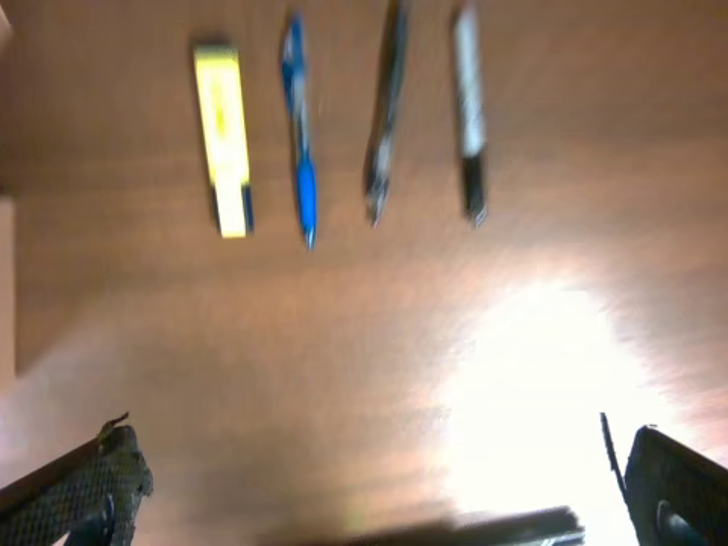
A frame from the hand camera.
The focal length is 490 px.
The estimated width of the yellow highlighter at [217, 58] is 1.0 in.
